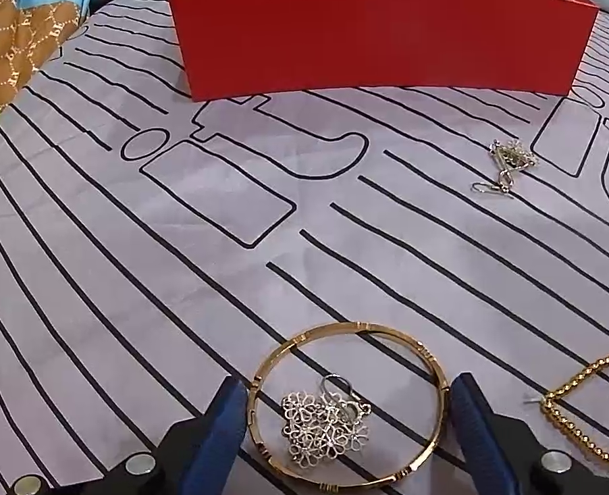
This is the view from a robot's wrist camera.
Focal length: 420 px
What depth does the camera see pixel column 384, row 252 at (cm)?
15.2
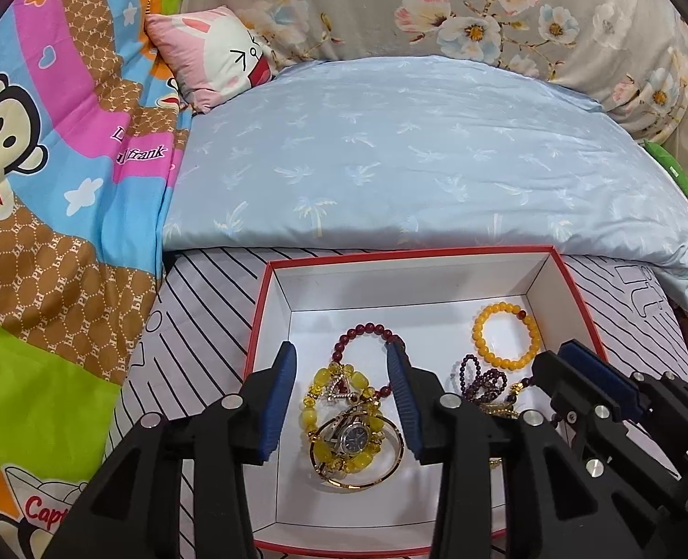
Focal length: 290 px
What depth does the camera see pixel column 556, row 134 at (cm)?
40.4
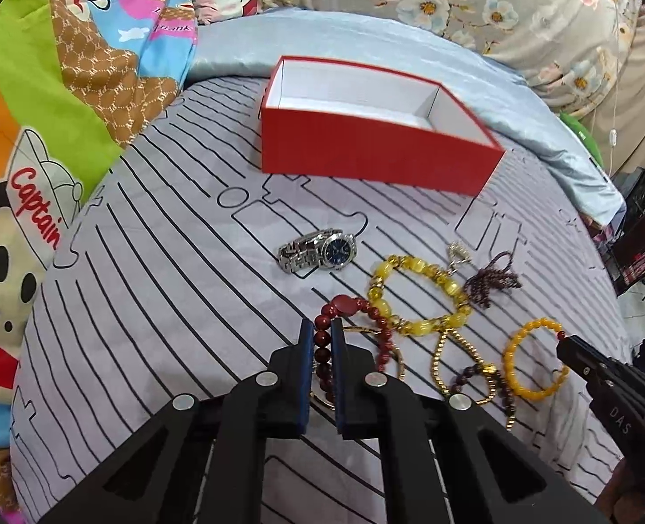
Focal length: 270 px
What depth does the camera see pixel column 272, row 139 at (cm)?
20.2
